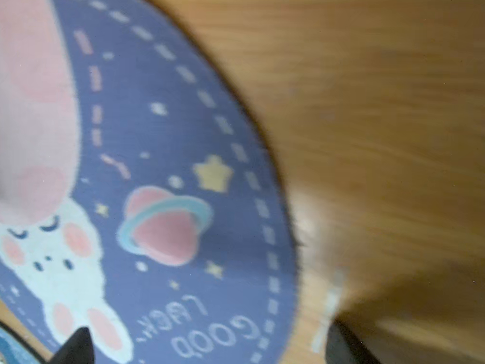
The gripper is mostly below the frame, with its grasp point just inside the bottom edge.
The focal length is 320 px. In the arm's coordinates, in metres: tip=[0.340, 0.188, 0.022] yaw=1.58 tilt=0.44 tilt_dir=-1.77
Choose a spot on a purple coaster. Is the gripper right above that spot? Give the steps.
Purple coaster: pixel (135, 174)
Where the gripper would land: (220, 304)
Gap right in the picture ≈ -0.031 m
Gap up in the picture ≈ 0.039 m
Picture right, in the arm's axes = (cos(yaw), sin(yaw)) = (cos(1.58), sin(1.58)) = (-0.009, 1.000)
Picture up, in the arm's axes = (-sin(yaw), cos(yaw)) = (-1.000, -0.009)
Move = gap right × picture right + gap up × picture up = -0.031 × (-0.009, 1.000) + 0.039 × (-1.000, -0.009) = (-0.039, -0.031) m
Target = tip + move = (0.340, 0.188) + (-0.039, -0.031) = (0.301, 0.157) m
Distance to move = √((-0.039)² + (-0.031)²) = 0.050 m
Lined up (within 0.02 m)? 0.050 ≥ 0.02, so no
